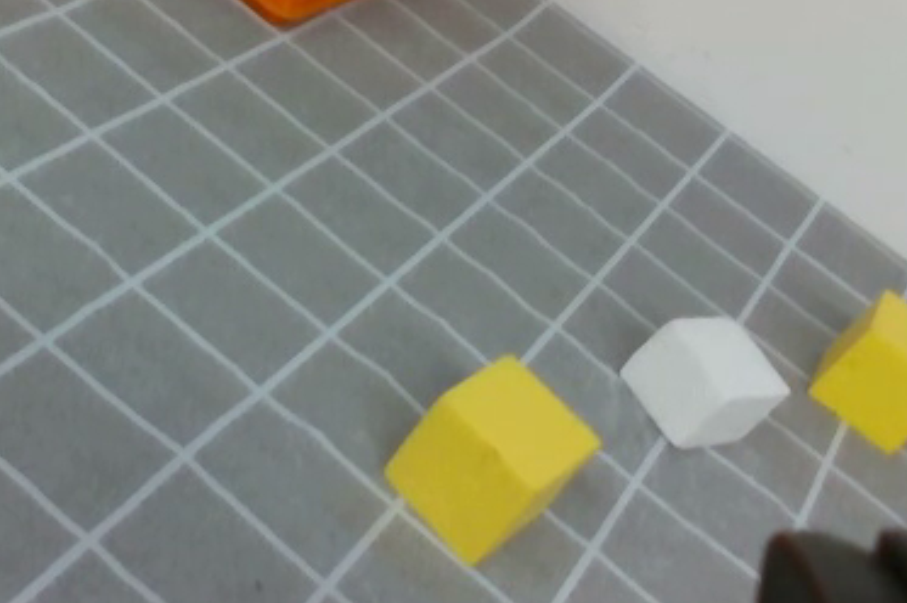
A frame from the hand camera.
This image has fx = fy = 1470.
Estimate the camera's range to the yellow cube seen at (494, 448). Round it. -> Roughly 37cm.
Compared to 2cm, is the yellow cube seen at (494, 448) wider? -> Yes.
